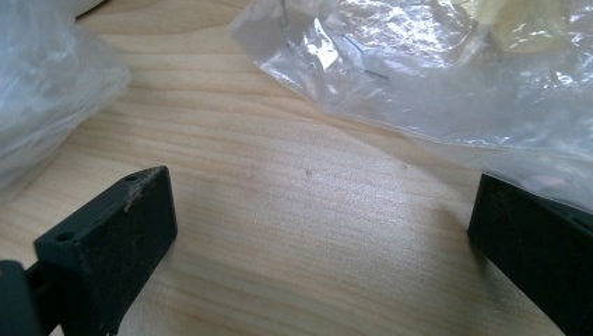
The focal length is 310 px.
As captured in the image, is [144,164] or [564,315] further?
[144,164]

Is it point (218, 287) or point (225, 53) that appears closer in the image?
point (218, 287)

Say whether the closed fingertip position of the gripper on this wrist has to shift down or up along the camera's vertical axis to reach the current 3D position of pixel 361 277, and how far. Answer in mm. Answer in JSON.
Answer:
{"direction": "down", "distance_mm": 26}

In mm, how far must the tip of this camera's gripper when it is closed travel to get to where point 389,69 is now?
54

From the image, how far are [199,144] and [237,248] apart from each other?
0.04 metres

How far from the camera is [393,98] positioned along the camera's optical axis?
116 mm

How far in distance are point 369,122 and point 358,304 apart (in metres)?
0.06

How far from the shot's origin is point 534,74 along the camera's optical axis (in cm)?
12.6

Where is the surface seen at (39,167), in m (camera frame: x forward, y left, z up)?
(0.105, 0.089, 0.000)

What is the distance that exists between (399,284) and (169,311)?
0.07m

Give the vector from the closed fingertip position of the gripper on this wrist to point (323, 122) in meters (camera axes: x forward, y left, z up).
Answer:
(0.001, -0.002, 0.023)

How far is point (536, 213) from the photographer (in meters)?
0.07

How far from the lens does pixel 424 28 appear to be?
0.13 metres

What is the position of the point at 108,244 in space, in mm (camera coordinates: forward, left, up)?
(61, 38, -15)

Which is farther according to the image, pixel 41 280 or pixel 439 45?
pixel 439 45

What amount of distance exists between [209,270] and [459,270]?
0.07 meters

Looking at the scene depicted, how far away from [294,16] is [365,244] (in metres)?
0.10

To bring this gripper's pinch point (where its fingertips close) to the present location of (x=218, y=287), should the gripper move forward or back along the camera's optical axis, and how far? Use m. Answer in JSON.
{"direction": "back", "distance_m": 0.023}

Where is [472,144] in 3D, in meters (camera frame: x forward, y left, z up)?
(0.110, -0.064, 0.008)

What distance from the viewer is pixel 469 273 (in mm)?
91

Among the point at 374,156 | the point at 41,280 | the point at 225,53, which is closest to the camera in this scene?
the point at 41,280

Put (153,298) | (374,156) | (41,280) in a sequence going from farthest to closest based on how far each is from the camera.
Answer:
(374,156) → (153,298) → (41,280)

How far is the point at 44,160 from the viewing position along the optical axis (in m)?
0.11

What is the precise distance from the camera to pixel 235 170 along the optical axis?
0.345 ft

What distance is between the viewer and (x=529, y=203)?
0.07 metres

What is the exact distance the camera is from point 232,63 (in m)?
0.13
